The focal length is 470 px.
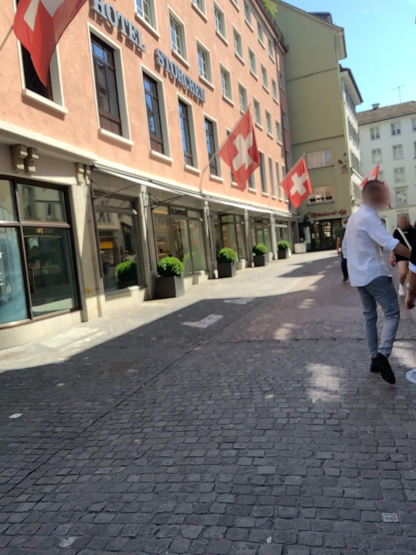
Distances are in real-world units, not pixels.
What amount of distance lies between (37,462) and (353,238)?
10.1 feet

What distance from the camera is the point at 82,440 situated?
3457mm

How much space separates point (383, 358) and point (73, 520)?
2.87 m

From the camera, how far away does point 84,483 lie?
2.77m

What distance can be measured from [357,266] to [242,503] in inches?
95.4

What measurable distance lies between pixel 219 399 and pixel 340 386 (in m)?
1.05

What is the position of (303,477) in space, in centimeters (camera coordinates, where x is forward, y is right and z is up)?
(254, 52, -110)

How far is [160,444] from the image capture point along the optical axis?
3.20m

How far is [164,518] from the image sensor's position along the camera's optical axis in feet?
7.52

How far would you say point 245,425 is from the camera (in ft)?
11.0

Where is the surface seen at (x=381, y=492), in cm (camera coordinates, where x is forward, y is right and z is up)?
(234, 87, -109)

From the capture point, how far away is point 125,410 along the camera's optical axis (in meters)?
4.02

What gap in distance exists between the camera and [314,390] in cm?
397

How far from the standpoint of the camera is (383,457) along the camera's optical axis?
8.81ft

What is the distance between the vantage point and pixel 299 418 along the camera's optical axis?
133 inches

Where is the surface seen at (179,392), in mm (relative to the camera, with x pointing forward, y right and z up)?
(4312, -269, -1078)
